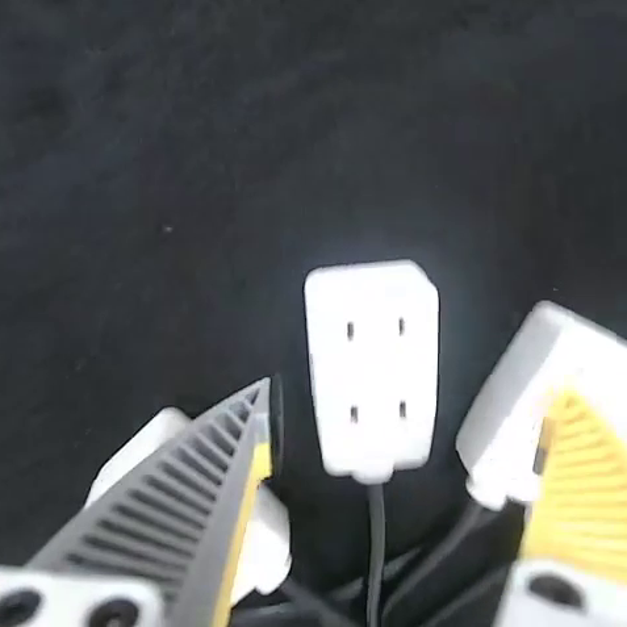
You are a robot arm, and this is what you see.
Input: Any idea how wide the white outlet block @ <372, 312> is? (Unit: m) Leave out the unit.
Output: 0.030
